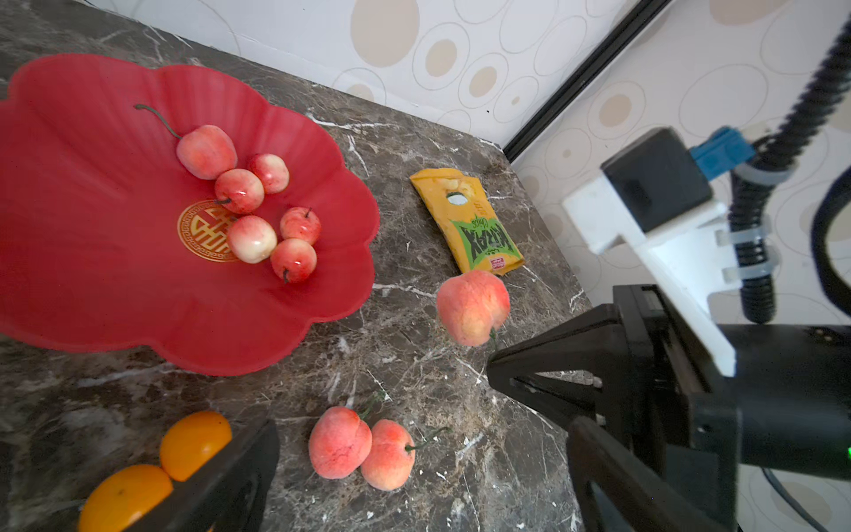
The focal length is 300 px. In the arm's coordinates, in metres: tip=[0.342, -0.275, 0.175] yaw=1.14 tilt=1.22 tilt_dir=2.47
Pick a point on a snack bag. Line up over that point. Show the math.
Snack bag: at (470, 231)
Spot straight below the gripper: (290, 480)
Offset right in the picture: about 0.173 m
Offset up in the picture: about 0.290 m
Picture right, in the arm's axes = (cos(yaw), sin(yaw)) = (cos(1.14), sin(1.14)) = (0.418, 0.909)
Picture up, in the arm's axes = (-sin(yaw), cos(yaw)) = (-0.909, 0.418)
Move = offset right * picture right + offset up * picture up = 0.173 * (0.418, 0.909) + 0.290 * (-0.909, 0.418) = (-0.191, 0.278) m
Goal = tip + move = (0.342, -0.275) + (-0.191, 0.278) = (0.151, 0.003) m
Length of the move = sqrt((-0.191)^2 + 0.278^2) = 0.337 m
Lined up already (within 0.02 m)? 0.337 >= 0.02, so no
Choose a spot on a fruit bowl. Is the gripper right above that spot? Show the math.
Fruit bowl: at (115, 285)
Spot straight below the gripper: (290, 480)
Offset right in the picture: about -0.138 m
Offset up in the picture: about 0.092 m
Picture right, in the arm's axes = (cos(yaw), sin(yaw)) = (cos(1.14), sin(1.14)) = (0.418, 0.909)
Picture up, in the arm's axes = (-sin(yaw), cos(yaw)) = (-0.909, 0.418)
Move = offset right * picture right + offset up * picture up = -0.138 * (0.418, 0.909) + 0.092 * (-0.909, 0.418) = (-0.141, -0.087) m
Goal = tip + move = (0.342, -0.275) + (-0.141, -0.087) = (0.201, -0.362) m
Length of the move = sqrt((-0.141)^2 + (-0.087)^2) = 0.166 m
Lined up (within 0.02 m)? 0.166 >= 0.02, so no
